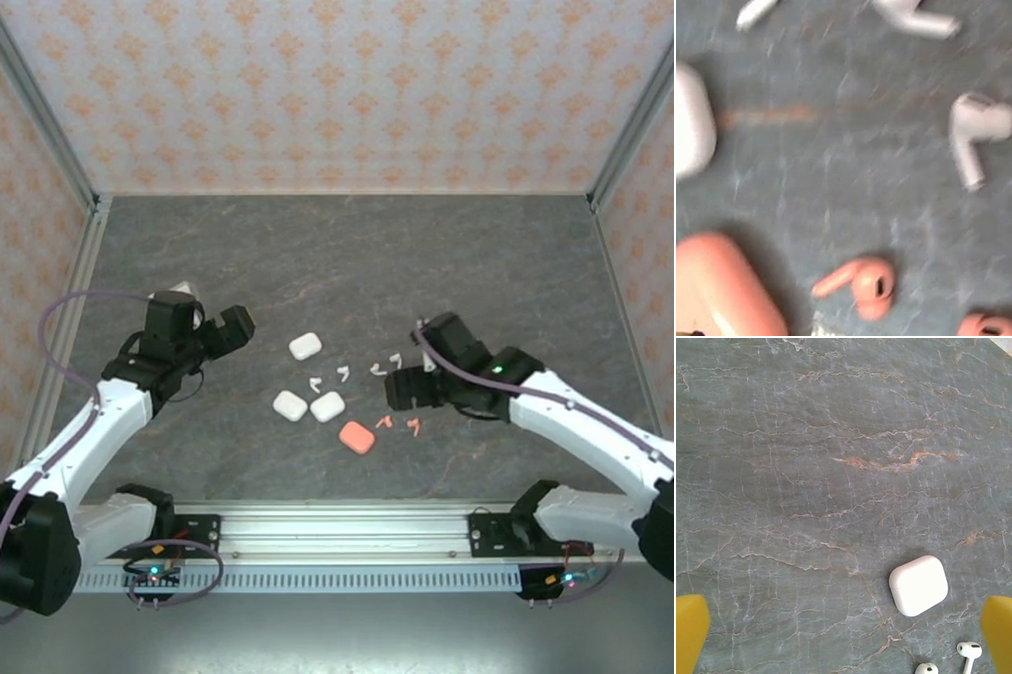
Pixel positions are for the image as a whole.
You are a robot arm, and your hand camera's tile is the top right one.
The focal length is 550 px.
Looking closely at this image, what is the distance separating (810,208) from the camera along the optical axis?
217mm

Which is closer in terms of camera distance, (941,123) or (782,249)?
(941,123)

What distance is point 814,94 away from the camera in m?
0.216

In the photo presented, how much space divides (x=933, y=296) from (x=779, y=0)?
13.0cm

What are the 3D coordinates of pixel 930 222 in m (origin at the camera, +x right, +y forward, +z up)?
(0.032, 0.199, -0.020)

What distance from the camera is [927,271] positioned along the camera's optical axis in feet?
0.656

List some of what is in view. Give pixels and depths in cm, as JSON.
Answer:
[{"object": "earbuds", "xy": [974, 133], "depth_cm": 18.4}]

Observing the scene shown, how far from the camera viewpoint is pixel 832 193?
0.701ft

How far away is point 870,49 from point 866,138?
0.034 m

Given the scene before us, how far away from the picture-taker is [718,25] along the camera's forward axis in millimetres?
232

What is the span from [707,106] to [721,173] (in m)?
0.027

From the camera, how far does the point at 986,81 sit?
0.191 metres

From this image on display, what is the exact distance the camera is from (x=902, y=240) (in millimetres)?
203

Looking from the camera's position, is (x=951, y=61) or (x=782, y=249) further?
(x=782, y=249)

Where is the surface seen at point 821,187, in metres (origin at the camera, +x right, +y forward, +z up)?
(-0.008, 0.216, -0.007)

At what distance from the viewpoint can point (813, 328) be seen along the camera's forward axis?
0.217 m

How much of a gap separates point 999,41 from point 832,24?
0.065 m
